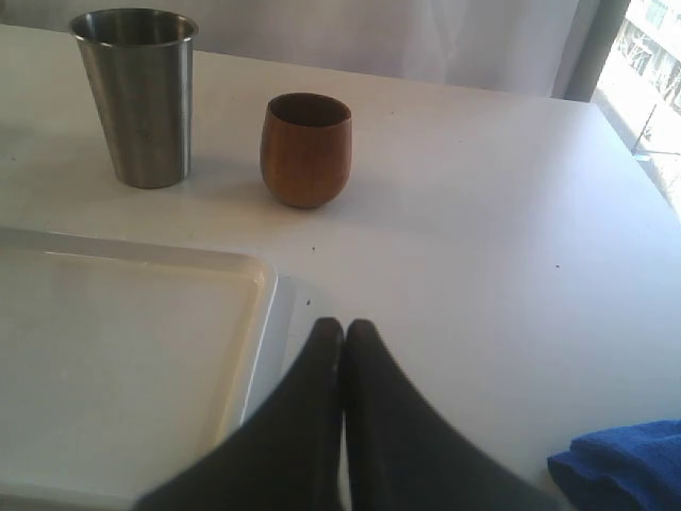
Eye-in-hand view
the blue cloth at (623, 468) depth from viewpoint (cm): 24.0
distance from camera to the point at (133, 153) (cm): 41.9
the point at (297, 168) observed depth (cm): 40.5
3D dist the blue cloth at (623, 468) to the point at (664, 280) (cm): 21.4
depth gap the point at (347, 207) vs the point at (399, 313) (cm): 10.2
